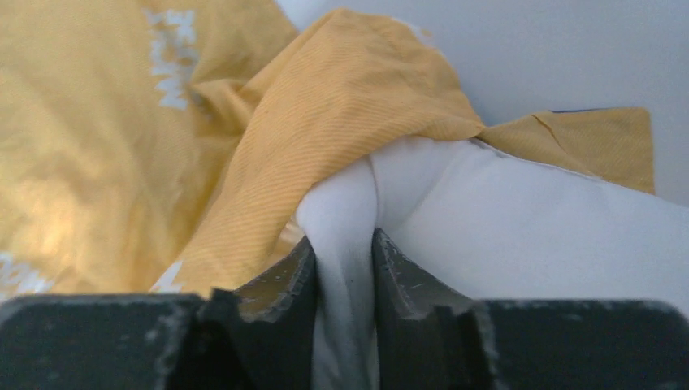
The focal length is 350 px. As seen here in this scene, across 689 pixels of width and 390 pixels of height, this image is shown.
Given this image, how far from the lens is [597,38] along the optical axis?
266 mm

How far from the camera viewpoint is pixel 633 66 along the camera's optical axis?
0.261 metres

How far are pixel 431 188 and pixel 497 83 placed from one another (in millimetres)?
162

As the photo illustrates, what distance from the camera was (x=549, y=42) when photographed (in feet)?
0.893

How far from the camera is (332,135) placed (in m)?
0.141

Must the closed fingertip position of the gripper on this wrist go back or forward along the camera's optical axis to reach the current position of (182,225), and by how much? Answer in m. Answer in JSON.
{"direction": "forward", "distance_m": 0.163}

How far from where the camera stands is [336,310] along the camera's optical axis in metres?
0.121

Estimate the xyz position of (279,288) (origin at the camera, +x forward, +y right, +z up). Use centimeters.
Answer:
(8.5, -1.7, -2.3)

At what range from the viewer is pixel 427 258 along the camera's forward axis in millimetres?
156

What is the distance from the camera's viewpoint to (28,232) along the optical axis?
0.351 meters

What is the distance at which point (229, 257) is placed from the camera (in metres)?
0.144

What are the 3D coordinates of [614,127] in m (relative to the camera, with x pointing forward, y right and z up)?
(0.258, 0.199, 0.050)

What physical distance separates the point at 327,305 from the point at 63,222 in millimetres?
353

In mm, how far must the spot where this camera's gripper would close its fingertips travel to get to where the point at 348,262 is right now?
24

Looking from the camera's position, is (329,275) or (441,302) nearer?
(441,302)

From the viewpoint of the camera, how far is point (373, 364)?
12.5 cm

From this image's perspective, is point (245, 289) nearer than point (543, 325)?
No

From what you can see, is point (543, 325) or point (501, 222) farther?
point (501, 222)

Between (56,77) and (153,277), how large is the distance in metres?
0.230

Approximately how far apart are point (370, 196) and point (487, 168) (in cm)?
7.0

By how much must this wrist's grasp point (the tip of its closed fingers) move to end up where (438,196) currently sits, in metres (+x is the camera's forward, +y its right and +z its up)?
(0.017, 0.044, 0.018)

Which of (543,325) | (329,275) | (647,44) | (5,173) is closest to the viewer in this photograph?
(543,325)

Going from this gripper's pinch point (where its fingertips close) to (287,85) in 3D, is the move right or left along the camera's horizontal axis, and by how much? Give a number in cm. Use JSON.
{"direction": "left", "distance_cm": 3.1}

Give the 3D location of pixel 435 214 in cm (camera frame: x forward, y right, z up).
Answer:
(16.3, 4.1, -0.9)

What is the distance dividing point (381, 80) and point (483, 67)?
0.148 m

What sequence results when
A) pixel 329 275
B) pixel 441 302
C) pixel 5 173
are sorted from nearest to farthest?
pixel 441 302 → pixel 329 275 → pixel 5 173
